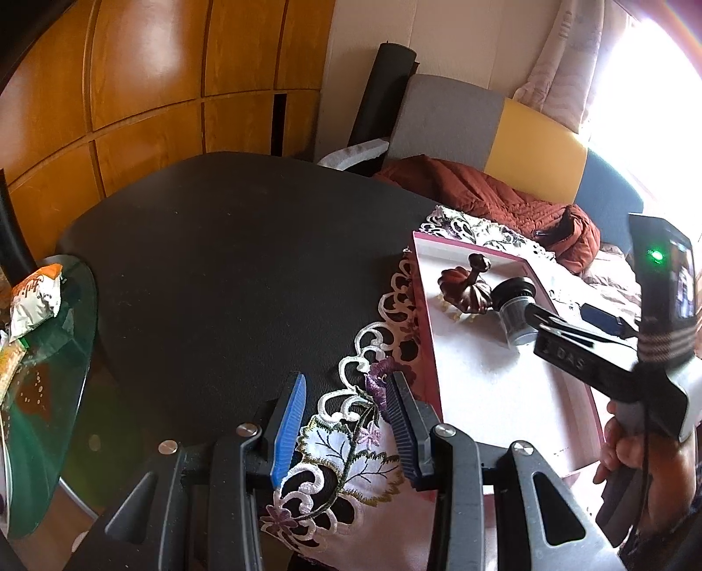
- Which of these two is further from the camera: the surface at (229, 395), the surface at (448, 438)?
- The surface at (229, 395) is deeper.
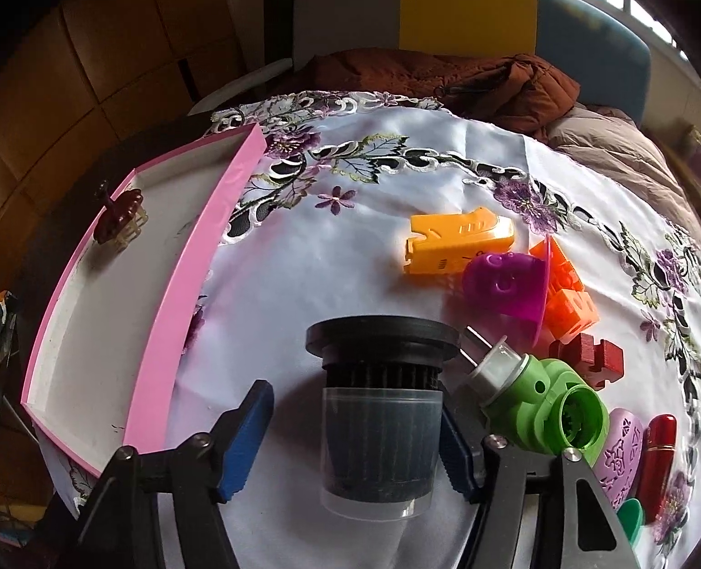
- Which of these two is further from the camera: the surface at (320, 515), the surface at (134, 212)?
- The surface at (134, 212) is deeper.
